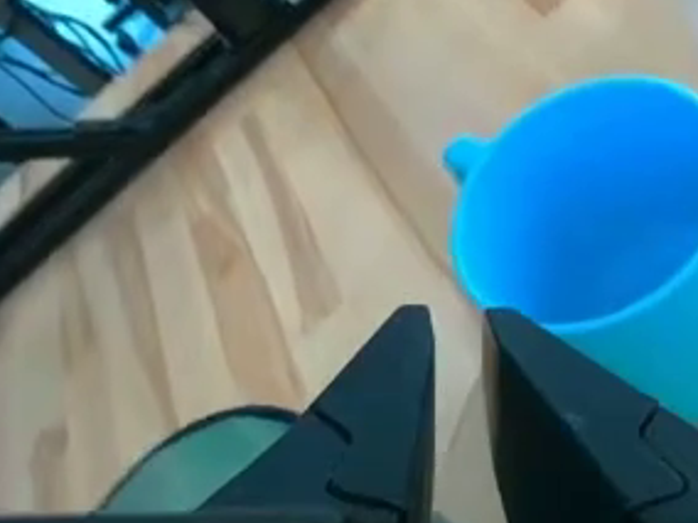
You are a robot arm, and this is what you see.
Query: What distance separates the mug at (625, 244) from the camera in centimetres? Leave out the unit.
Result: 29.4
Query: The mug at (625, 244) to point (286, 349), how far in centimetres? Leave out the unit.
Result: 23.4
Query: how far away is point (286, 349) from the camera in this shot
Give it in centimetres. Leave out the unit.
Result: 47.3
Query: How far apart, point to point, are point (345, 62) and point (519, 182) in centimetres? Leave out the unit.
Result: 35.2
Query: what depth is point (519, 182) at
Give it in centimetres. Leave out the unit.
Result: 26.3
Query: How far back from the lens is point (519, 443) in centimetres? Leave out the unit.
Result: 8.9
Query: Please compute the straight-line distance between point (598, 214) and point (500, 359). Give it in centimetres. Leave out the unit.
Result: 20.3
